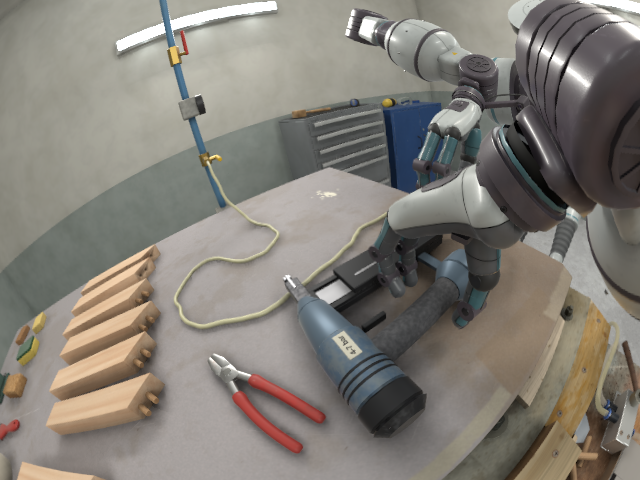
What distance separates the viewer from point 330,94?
6.211 ft

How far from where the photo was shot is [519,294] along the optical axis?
0.27 m

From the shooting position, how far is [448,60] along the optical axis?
0.35m

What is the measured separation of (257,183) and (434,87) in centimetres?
235.3

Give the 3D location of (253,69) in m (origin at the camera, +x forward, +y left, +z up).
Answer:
(1.505, 0.499, 1.280)

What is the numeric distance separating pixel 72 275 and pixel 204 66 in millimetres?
1968

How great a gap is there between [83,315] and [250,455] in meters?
0.51

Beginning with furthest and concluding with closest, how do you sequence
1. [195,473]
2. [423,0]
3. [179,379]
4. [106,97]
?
1. [423,0]
2. [106,97]
3. [179,379]
4. [195,473]

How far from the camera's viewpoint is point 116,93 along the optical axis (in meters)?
1.07

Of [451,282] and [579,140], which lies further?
[451,282]

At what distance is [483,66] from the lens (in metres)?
0.30

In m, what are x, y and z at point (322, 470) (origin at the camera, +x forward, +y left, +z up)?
(0.163, -0.002, -0.219)

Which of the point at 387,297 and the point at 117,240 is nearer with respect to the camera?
the point at 387,297

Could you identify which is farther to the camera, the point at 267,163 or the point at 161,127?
the point at 267,163

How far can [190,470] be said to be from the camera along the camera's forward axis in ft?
0.53

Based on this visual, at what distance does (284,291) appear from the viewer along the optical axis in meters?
0.39

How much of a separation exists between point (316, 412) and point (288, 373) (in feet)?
0.22

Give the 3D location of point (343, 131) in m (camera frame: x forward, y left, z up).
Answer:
(1.562, -0.159, 0.735)

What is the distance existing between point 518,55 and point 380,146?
1.84 metres

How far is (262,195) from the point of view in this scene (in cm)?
77.4

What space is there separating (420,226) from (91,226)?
213.8 cm

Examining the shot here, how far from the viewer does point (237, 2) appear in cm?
117.0

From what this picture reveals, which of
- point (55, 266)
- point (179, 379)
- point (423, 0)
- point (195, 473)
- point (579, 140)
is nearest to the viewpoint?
point (579, 140)
